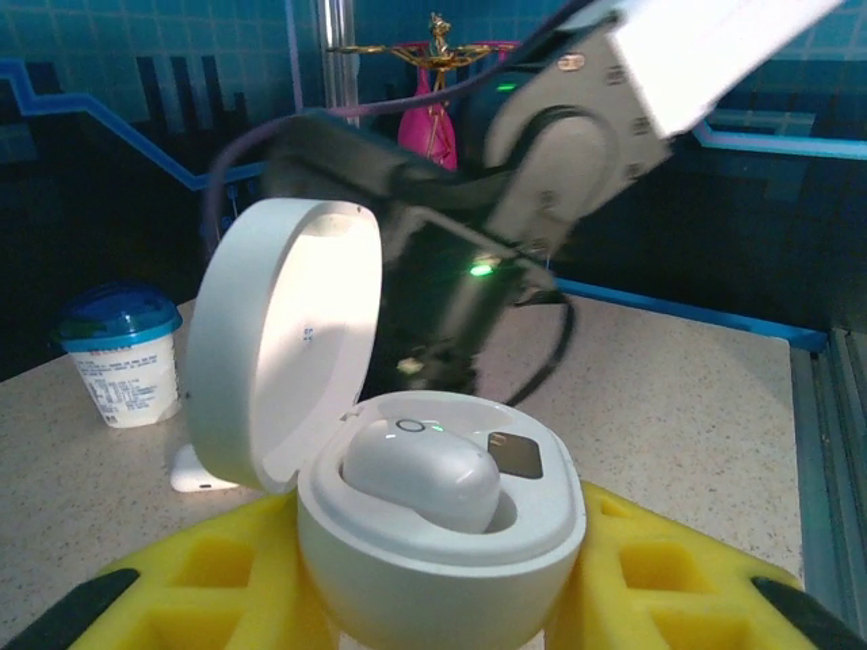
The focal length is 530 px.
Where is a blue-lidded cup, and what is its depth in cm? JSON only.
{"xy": [115, 331], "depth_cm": 42.3}
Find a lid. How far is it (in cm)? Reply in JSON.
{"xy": [314, 358], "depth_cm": 9.6}
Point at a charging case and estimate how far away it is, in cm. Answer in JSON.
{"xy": [393, 555], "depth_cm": 6.3}
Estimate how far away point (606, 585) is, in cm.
6.3
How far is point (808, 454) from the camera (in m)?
0.457
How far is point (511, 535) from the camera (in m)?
0.066
